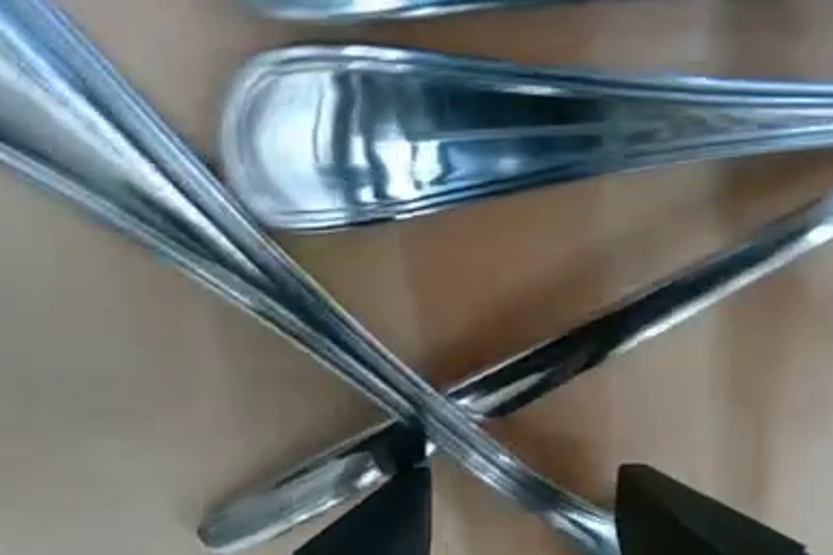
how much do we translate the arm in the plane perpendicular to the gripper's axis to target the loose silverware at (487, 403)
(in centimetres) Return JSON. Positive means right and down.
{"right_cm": -0.7, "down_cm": -1.5}

